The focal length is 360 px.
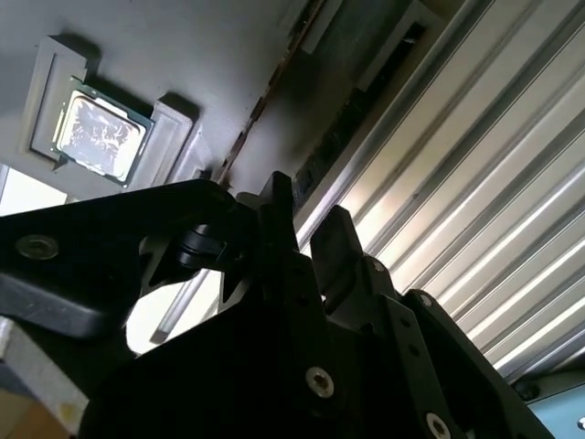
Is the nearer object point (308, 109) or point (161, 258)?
point (161, 258)

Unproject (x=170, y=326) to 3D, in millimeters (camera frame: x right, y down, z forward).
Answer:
(-81, 72, 241)

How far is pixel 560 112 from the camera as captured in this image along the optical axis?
0.570 ft

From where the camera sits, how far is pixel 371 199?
0.197m

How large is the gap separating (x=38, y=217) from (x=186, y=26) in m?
0.109

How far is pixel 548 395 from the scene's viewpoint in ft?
0.794

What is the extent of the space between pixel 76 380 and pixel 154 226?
3.7 cm

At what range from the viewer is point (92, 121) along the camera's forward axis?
15.5 centimetres

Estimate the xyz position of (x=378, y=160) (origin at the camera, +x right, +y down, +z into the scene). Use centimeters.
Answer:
(4.5, -3.0, 18.5)

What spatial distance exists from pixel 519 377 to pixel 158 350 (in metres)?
0.294

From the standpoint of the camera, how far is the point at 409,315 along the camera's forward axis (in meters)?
0.093

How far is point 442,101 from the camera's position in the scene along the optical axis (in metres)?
0.171

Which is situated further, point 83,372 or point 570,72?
point 570,72

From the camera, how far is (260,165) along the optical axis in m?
0.175

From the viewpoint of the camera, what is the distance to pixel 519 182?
192mm

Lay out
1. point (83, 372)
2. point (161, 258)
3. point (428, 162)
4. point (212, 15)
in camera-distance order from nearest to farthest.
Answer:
point (83, 372), point (161, 258), point (212, 15), point (428, 162)

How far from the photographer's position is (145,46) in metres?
0.151

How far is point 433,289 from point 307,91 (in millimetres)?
146

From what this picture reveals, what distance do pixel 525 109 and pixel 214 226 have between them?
0.163 metres

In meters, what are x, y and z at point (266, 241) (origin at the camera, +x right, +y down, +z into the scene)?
(-0.007, 0.006, 0.100)

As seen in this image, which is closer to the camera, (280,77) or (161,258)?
(161,258)

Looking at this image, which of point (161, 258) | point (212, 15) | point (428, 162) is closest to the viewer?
point (161, 258)
